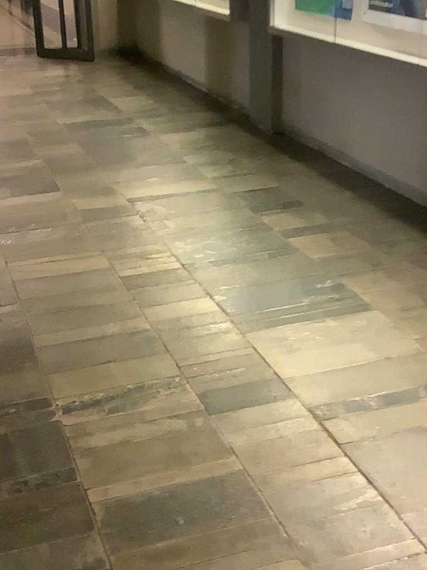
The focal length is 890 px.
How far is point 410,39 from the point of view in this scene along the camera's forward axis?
455 centimetres

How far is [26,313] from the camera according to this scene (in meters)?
3.60

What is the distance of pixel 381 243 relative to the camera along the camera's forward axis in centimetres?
427

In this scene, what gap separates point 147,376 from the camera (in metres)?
3.10

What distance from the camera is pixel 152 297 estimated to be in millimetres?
3722

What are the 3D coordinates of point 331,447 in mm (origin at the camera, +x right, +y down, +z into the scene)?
(351, 484, 2675)

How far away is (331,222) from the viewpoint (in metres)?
4.57

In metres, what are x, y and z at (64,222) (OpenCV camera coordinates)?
(-0.78, -0.33, 4.62)

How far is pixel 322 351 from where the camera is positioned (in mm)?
3238

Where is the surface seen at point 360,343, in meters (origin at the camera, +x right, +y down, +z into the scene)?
(0.54, 0.21, 3.29)

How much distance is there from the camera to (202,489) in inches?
98.4

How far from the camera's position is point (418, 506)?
94.8 inches
